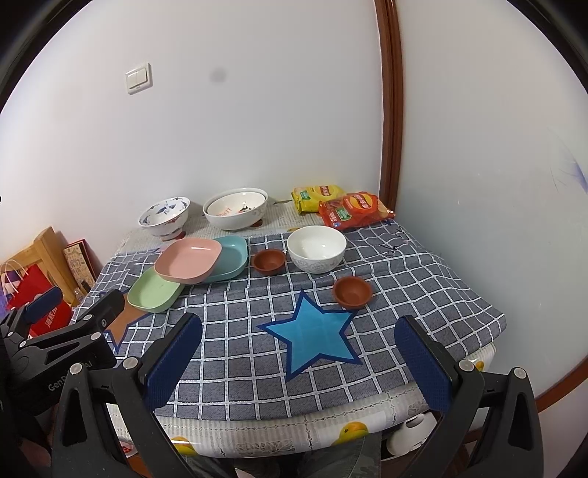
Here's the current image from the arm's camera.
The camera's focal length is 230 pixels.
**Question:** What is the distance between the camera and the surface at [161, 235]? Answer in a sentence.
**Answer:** From the lens, the surface at [161, 235] is about 57.9 cm away.

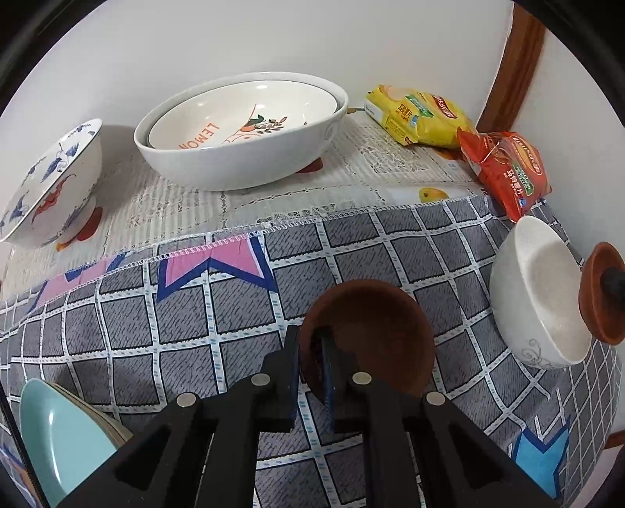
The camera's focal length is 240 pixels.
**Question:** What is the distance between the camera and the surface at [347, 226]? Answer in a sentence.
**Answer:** From the lens, the surface at [347, 226] is about 16.9 cm away.

